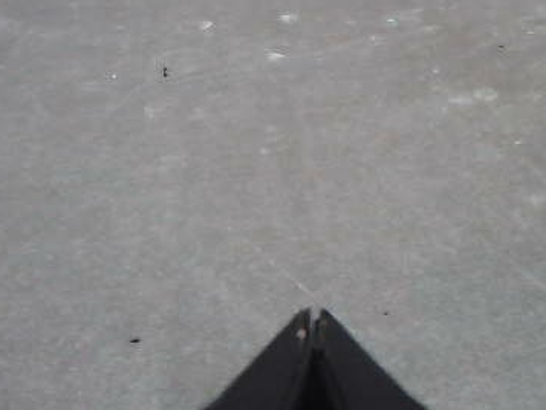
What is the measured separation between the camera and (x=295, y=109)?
423 mm

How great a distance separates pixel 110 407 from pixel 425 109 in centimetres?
25.4

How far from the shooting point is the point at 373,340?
0.871 feet

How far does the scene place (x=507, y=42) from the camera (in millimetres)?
485

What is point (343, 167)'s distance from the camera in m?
0.36

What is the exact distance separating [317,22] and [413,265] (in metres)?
0.29

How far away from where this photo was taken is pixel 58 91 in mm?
464

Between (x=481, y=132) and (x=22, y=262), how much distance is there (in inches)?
9.75

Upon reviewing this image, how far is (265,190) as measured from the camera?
35.3 centimetres

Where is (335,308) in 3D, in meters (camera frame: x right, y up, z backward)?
(0.026, -0.042, -0.282)

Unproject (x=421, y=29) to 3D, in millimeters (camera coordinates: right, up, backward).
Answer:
(111, 131, -513)

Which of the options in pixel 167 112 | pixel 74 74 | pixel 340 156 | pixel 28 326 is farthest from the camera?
pixel 74 74

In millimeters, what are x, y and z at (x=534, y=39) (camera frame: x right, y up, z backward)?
(186, 118, -484)

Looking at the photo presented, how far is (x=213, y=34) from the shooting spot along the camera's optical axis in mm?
529

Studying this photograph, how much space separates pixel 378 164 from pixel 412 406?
279 mm

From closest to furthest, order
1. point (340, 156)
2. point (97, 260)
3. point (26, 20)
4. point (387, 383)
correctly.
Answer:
1. point (387, 383)
2. point (97, 260)
3. point (340, 156)
4. point (26, 20)

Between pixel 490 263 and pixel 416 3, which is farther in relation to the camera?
pixel 416 3

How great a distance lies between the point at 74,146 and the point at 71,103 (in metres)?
0.06

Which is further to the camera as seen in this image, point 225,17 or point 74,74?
point 225,17

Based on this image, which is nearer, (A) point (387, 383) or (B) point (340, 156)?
(A) point (387, 383)

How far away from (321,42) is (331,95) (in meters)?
0.09

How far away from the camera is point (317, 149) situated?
15.10 inches

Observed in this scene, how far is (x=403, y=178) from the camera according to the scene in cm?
35.3
